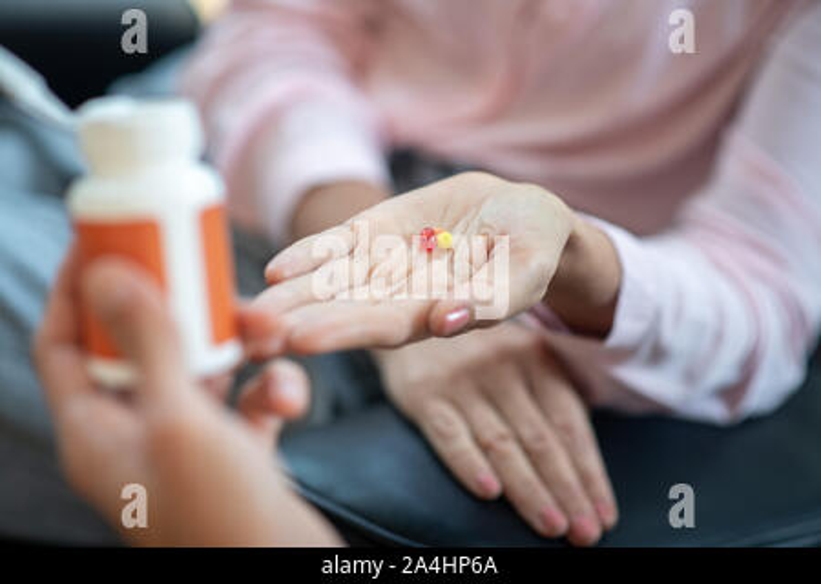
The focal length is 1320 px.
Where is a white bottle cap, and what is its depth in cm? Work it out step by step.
Position in the image: (137, 134)
Edges: (79, 135), (201, 130)
Span in the image = √((201 − 79)² + (135 − 130)²) = 122 px
Physical span ≈ 4.4 cm
Distance from the camera = focal length × physical span ÷ span in the image = 1320 × 4.4 ÷ 122 = 47.6 cm
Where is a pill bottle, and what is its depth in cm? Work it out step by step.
Position in the image: (155, 225)
Edges: (126, 101), (196, 375)
Span in the image = √((196 − 126)² + (375 − 101)²) = 283 px
Physical span ≈ 10.1 cm
Distance from the camera = focal length × physical span ÷ span in the image = 1320 × 10.1 ÷ 283 = 47.1 cm
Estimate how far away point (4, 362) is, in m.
0.691
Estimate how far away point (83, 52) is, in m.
0.694
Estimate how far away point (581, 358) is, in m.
0.666
